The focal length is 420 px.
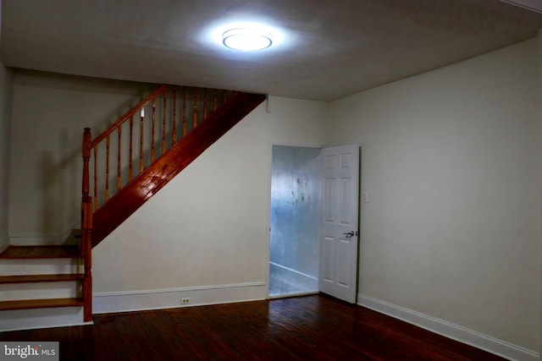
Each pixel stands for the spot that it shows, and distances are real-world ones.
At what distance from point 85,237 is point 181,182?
1.27 meters

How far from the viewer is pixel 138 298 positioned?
4871 mm

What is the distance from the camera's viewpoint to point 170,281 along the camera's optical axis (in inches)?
199

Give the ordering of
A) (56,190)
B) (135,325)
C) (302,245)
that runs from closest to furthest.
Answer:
(135,325) → (56,190) → (302,245)

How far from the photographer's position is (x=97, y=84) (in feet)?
17.6

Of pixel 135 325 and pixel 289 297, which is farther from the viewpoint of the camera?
pixel 289 297

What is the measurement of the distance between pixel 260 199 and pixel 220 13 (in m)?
2.99

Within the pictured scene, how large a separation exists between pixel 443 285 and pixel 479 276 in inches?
16.9

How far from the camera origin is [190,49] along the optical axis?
12.5ft

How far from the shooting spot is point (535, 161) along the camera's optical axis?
11.2 feet

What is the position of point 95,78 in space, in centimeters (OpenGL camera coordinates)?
(-226, 132, -538)

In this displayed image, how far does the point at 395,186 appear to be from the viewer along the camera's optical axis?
15.9 feet

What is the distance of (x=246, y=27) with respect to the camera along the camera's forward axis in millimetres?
3268

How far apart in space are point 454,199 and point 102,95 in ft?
14.3

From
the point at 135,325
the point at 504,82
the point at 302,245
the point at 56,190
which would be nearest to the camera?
the point at 504,82

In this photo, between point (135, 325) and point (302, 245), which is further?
point (302, 245)

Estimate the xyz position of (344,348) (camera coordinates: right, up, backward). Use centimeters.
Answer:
(67, -154, -382)

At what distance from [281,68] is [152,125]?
178cm

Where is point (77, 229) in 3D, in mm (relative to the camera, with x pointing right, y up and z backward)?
(-2442, -620, -5293)

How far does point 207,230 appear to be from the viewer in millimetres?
5293

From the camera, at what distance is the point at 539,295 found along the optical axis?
3.33 metres

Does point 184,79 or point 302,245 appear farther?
point 302,245

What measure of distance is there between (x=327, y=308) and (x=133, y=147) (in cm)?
322
